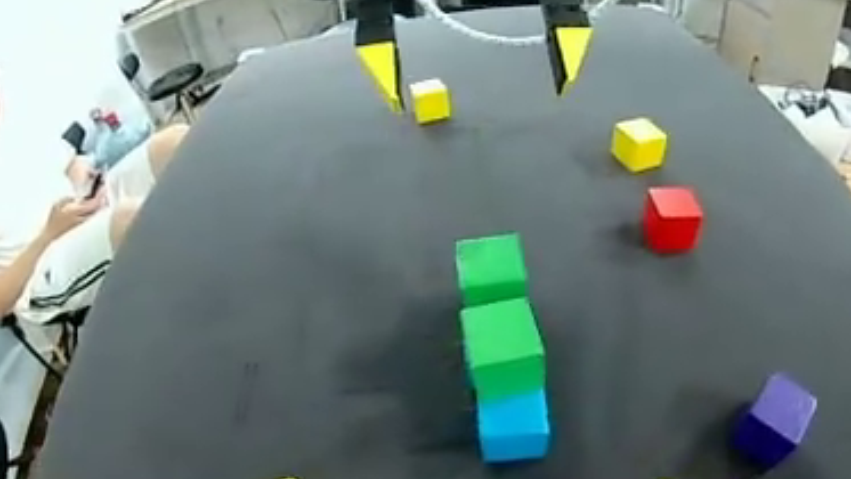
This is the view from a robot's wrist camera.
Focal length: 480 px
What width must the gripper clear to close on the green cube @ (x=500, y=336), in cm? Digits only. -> 3.1
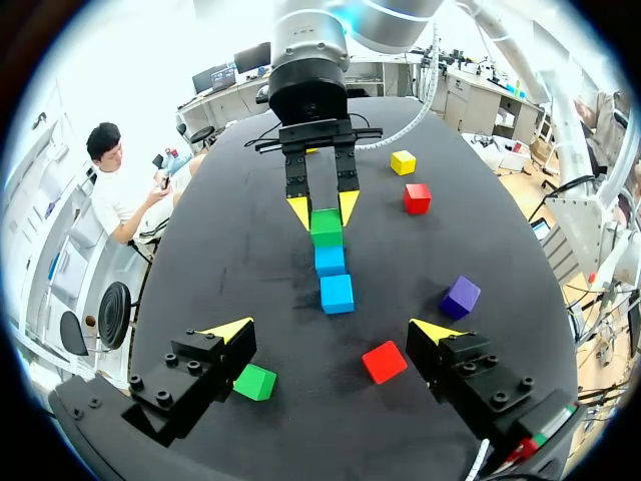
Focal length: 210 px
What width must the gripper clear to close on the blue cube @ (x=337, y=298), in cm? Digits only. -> 3.0
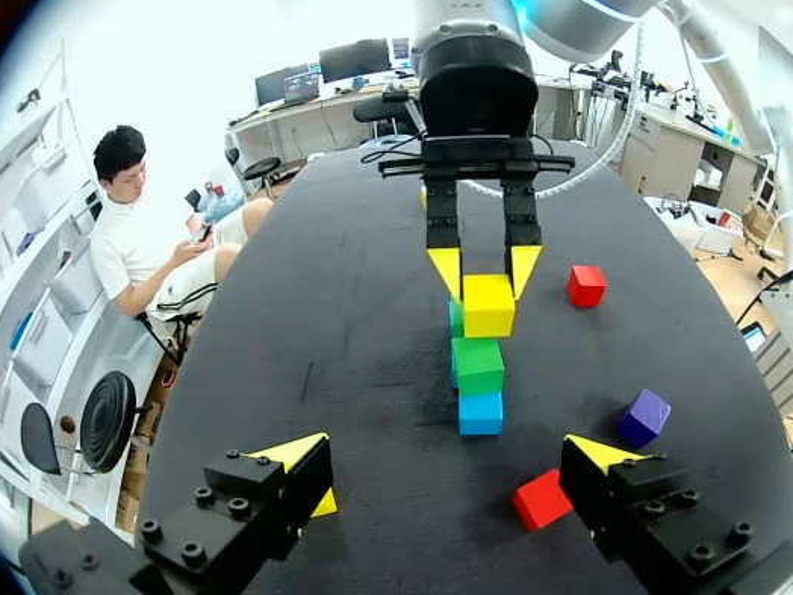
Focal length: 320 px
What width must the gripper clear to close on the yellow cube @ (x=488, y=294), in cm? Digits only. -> 3.1
